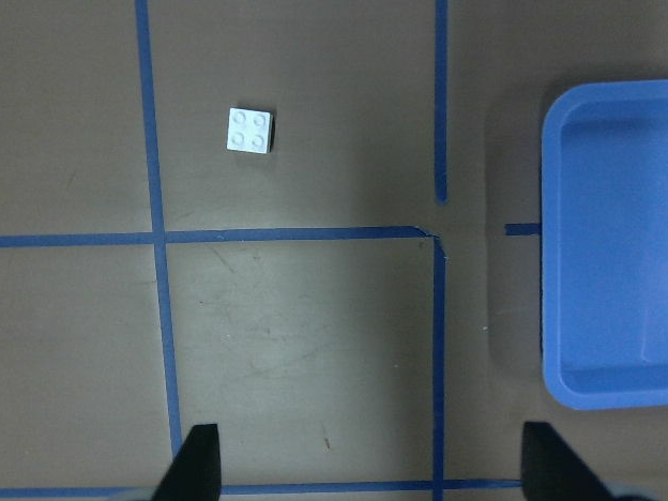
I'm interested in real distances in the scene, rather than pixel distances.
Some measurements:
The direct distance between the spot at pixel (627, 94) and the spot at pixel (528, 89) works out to 7.3 cm.
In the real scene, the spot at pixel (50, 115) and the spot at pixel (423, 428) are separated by 42.5 cm, point to point.
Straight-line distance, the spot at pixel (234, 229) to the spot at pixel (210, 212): 2.5 cm.
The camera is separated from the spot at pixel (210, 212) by 42.6 cm.
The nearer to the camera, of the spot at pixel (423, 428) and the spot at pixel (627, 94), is the spot at pixel (627, 94).
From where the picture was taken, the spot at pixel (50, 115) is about 41.3 cm away.
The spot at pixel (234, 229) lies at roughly 42.9 cm from the camera.
